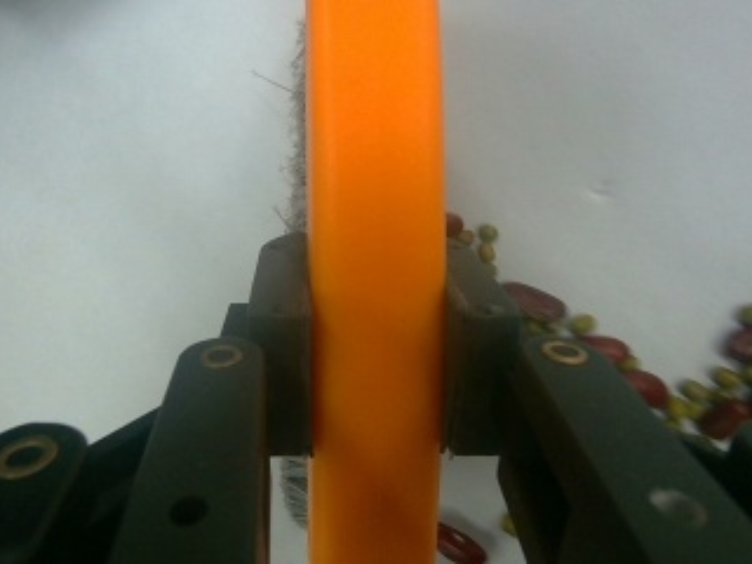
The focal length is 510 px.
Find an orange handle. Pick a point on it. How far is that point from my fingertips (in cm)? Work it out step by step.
Where the fingertips would meet: pixel (363, 311), depth ≈ 11.2 cm
Orange handle: pixel (374, 76), depth ≈ 6.9 cm
Ahead = object depth − fingertip depth = 6.9 − 11.2 = -4.3 cm
Right of the fingertips ≈ -0.2 cm
Down from the fingertips ≈ -3.4 cm
Distance = √(ahead² + right² + down²) = √((-4.3)² + (-0.2)² + (-3.4)²) = 5.5 cm
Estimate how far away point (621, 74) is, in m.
0.121
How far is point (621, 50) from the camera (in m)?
0.121
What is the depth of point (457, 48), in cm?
13.5
